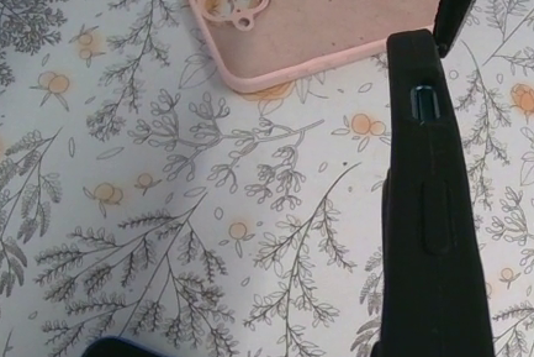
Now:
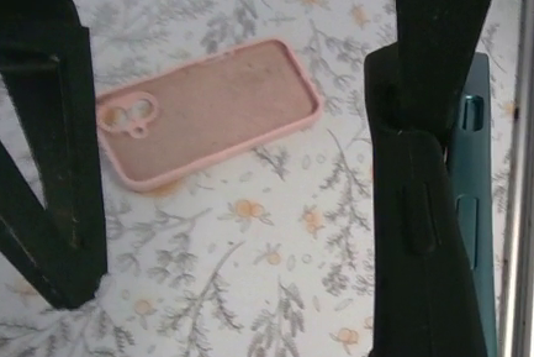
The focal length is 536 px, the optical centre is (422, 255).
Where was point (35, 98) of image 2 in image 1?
moved
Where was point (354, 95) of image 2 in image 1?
[494, 5]
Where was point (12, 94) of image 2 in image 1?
moved
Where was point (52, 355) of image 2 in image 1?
[131, 277]
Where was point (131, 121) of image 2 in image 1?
[236, 11]
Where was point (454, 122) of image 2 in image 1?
moved
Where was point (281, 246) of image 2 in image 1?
hidden
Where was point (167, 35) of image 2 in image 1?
out of view
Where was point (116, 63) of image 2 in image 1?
out of view
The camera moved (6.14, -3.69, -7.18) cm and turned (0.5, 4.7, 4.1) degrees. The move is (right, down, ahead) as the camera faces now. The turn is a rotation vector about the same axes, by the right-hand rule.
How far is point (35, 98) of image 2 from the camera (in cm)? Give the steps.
In image 1: it moved, so can't triangulate
Depth by eye ≈ 13.3 cm
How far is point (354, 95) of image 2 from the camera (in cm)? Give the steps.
In image 1: (494, 5)
Lens distortion: small
With the camera's turn undone = (494, 5) rotated by (-0.5, -4.7, -4.1) degrees = (432, 9)
Shift in y = 9 - 95 = -86 px
Pixels from centre = 9 - 255 = -246 px
Depth = (focal length · move down - pixels from centre · move ahead) / shift = (536 · (-3.69) - (-246) · (-7.18)) / (-86) = (-1977.84 - 1766.28) / (-86) = -3744.12 / (-86) = 43.5 cm
